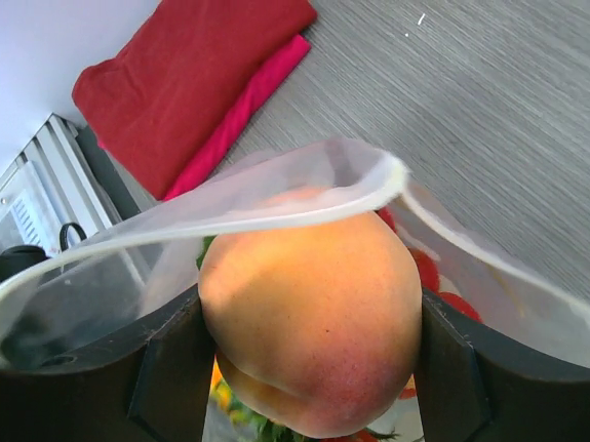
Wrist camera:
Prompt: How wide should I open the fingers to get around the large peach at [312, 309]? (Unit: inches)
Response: around 2.3 in

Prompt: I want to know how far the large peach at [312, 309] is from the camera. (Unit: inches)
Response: around 4.0 in

